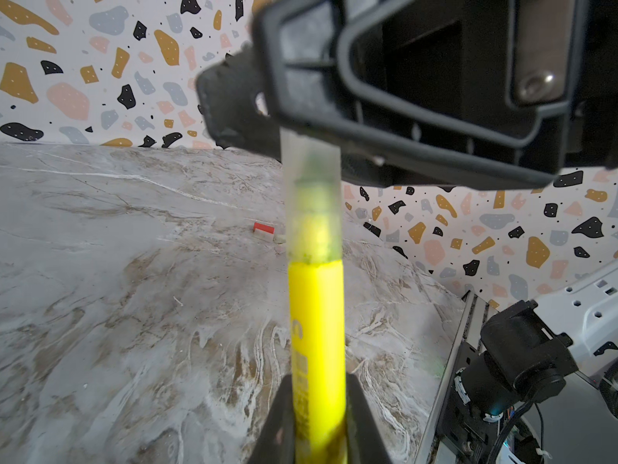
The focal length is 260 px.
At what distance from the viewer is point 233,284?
0.379 m

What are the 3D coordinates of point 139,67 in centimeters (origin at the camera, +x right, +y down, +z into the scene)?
(-33.7, -30.7, 56.0)

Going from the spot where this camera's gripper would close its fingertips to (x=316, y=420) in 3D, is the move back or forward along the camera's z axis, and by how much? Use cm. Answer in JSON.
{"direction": "back", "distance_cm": 2.5}

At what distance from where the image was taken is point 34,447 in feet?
0.641

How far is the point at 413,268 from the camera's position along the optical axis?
610 millimetres

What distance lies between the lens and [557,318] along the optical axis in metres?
0.275

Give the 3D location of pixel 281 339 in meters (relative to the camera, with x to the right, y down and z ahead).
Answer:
(-0.034, 0.130, 0.334)

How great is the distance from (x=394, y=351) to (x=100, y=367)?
35.2cm

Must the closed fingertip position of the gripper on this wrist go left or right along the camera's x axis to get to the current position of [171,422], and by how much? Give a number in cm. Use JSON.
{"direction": "left", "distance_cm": 12.6}

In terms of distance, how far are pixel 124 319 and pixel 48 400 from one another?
0.082 metres

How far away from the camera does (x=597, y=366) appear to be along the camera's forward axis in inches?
19.40

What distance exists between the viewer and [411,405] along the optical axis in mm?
322

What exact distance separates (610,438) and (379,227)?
56.5 cm

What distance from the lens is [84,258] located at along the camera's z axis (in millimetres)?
333

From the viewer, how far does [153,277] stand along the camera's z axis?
0.344m

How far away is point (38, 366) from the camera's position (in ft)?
0.767

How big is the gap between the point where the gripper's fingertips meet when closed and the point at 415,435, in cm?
29.0

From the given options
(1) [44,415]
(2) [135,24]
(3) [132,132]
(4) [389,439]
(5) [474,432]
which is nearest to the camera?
(1) [44,415]

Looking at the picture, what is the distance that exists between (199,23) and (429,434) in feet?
2.639

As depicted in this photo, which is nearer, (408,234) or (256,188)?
(256,188)

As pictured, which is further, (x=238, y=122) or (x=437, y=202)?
(x=437, y=202)

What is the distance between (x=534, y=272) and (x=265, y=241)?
1.907 feet

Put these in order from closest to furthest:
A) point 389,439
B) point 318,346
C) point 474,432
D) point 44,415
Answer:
point 318,346 → point 44,415 → point 389,439 → point 474,432

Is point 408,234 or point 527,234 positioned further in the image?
point 408,234

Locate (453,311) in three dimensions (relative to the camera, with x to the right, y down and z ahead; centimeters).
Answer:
(30.5, 15.6, 52.5)

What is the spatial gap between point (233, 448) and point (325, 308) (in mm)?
243

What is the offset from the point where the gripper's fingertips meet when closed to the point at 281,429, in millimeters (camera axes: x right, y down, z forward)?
(-11, -12, -32)
